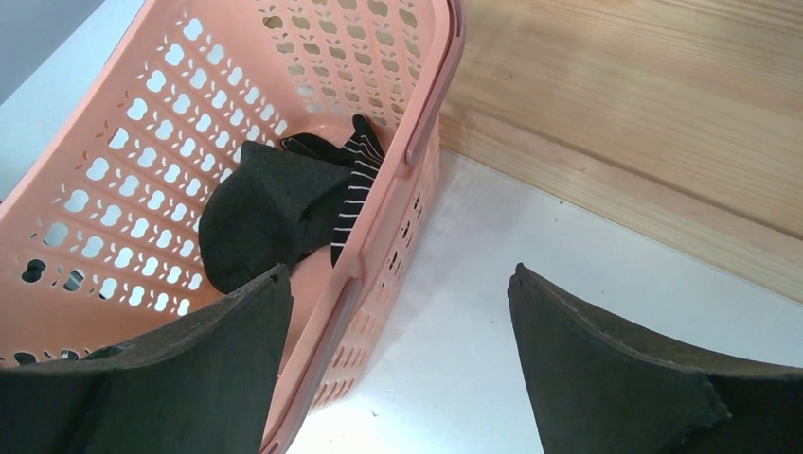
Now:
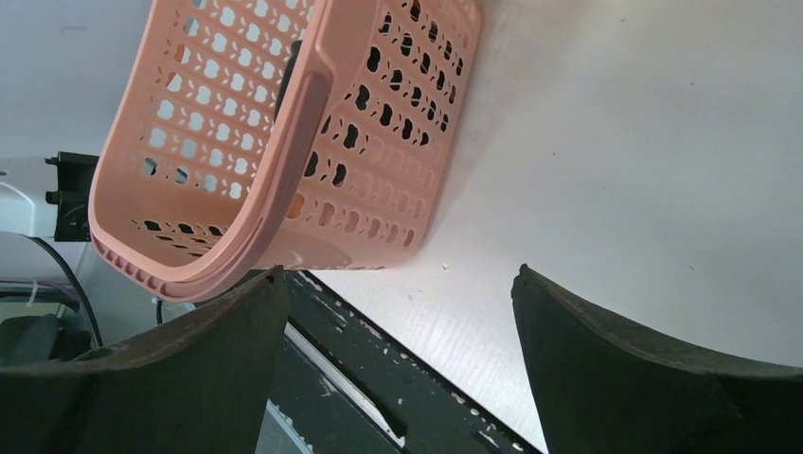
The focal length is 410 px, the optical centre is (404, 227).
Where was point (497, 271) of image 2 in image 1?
[430, 425]
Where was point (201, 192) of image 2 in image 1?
[95, 300]
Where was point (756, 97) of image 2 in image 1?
[642, 315]
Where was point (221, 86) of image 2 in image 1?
[152, 177]
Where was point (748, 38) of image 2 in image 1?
[639, 267]
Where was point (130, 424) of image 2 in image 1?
on the gripper
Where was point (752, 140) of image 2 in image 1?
hidden
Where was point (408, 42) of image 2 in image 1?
hidden
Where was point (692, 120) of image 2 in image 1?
hidden
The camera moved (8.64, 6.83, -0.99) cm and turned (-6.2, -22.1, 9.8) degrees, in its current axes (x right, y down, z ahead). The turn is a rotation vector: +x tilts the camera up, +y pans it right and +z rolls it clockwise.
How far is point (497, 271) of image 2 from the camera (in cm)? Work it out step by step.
In image 1: (430, 425)
Lens distortion: small
With the camera's turn undone = (430, 425) rotated by (6.2, 22.1, -9.8) degrees = (629, 371)
Parallax in x = 629 - 497 = 132 px
Pixels from centre = 629 - 404 = 225 px
Depth = (focal length * move right - pixels from centre * move ahead) / parallax = (410 * 8.64 - 225 * (-0.99)) / 132 = (3542.4 - (-222.75)) / 132 = 3765.15 / 132 = 28.5 cm
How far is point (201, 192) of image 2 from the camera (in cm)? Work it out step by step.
In image 1: (95, 300)
Lens distortion: small
With the camera's turn undone = (95, 300) rotated by (6.2, 22.1, -9.8) degrees = (307, 276)
Parallax in x = 307 - 201 = 106 px
Pixels from centre = 307 - 404 = -97 px
Depth = (focal length * move right - pixels from centre * move ahead) / parallax = (410 * 8.64 - (-97) * (-0.99)) / 106 = (3542.4 - 96.03) / 106 = 3446.37 / 106 = 32.5 cm
